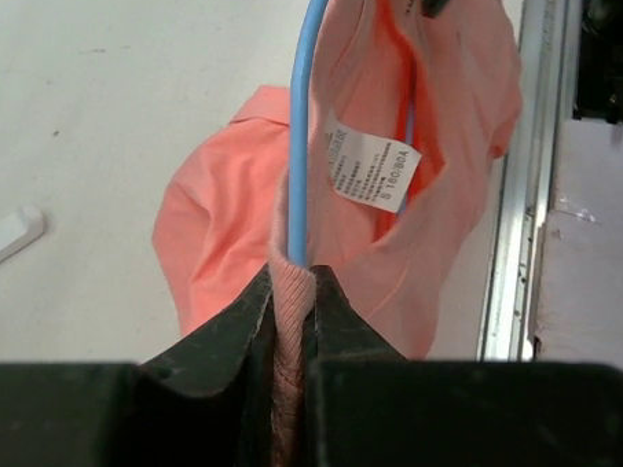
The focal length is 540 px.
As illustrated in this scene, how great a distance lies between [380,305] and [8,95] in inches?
24.78

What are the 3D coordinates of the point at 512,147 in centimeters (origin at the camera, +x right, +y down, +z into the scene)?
(18.7, -8.0, 49.6)

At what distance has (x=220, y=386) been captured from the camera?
0.067 meters

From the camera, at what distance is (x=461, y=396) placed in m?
0.034

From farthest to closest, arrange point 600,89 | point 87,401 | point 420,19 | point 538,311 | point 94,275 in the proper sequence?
1. point 94,275
2. point 600,89
3. point 538,311
4. point 420,19
5. point 87,401

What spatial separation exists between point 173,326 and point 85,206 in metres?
0.169

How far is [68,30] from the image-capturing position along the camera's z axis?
0.652 metres

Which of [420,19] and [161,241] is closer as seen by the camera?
[420,19]

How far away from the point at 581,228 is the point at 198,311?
1.101 feet

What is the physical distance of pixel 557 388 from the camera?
34 millimetres

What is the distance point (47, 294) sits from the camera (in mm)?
546

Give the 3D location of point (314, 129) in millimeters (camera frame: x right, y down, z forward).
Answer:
(1, -29, 148)

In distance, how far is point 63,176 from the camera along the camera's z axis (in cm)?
58.7

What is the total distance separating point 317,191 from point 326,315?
0.180 ft

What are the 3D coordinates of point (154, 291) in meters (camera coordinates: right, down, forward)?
(-0.151, 0.056, 0.523)

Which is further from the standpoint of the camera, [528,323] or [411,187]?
[528,323]

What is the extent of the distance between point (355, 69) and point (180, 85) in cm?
44.3

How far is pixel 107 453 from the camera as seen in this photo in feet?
0.119

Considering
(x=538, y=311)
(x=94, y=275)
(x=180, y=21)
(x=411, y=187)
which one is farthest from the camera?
(x=180, y=21)

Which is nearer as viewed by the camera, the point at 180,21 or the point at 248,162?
the point at 248,162

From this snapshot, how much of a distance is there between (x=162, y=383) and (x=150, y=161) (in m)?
0.557

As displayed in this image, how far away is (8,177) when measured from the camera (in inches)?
23.67

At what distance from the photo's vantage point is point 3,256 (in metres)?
0.561
